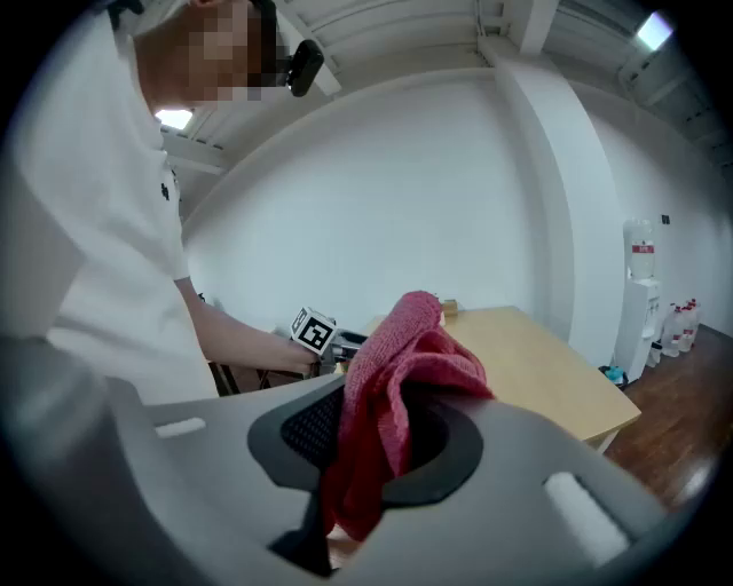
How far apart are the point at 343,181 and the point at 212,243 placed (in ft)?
7.341

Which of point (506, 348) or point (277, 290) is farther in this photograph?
point (277, 290)

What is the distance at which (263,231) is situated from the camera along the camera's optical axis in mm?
1584

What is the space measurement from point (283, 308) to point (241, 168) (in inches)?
70.79

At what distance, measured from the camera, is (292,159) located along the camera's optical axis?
4.341ft

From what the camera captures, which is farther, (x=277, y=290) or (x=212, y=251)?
(x=212, y=251)

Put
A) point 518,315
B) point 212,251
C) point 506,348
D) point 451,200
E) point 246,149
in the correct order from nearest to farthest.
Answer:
point 506,348 < point 518,315 < point 451,200 < point 246,149 < point 212,251

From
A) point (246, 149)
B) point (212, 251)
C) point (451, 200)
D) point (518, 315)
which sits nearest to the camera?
point (518, 315)

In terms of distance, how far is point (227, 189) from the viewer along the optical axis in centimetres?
169.5

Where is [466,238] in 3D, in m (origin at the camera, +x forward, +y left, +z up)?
(1.031, -0.654, 0.346)

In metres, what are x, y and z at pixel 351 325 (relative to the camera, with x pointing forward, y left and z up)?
(1.444, 0.144, -0.297)

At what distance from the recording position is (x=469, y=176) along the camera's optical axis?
937mm

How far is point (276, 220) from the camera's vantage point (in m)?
1.504

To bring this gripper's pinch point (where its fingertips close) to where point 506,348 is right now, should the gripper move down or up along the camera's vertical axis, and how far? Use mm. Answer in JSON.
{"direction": "down", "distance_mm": 176}

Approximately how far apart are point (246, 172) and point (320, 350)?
2.338m

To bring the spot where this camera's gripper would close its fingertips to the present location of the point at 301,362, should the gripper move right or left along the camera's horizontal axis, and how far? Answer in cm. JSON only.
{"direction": "left", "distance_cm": 12.8}

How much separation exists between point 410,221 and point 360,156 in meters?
0.662

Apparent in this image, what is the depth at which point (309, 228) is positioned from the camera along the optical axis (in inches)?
55.11

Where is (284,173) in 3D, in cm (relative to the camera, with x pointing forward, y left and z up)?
(137.7, 79.9, 112.6)

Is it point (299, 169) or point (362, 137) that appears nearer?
point (362, 137)

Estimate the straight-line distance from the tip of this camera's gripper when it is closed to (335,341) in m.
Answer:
0.257

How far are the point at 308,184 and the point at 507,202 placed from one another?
1540 mm

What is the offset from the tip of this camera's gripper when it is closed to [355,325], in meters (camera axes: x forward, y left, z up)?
(1.323, 0.097, -0.241)

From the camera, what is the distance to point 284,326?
1.730 metres

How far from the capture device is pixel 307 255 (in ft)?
4.786

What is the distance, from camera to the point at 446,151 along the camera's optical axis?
94.3 centimetres

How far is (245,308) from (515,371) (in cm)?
253.2
